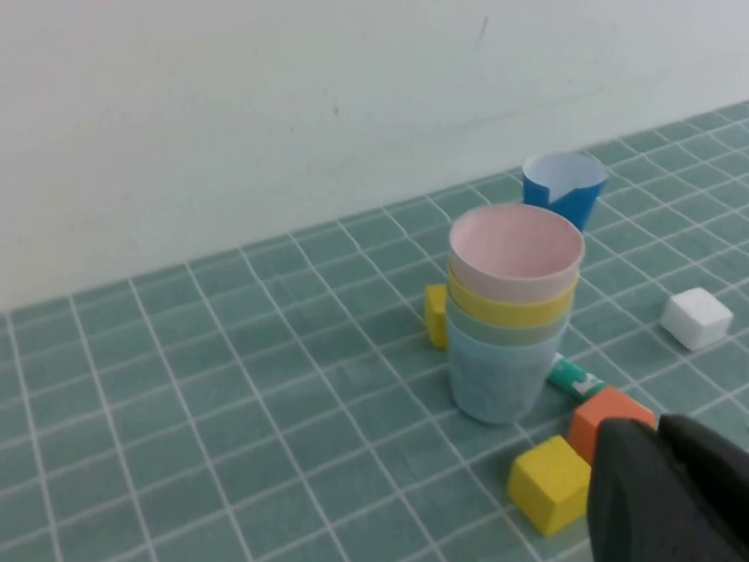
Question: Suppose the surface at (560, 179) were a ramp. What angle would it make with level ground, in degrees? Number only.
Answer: 8

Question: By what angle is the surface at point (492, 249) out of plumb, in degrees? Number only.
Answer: 10

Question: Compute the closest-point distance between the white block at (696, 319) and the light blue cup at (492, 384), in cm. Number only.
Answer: 13.8

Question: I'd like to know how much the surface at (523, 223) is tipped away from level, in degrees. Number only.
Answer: 68

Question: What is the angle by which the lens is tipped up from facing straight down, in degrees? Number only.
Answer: 53

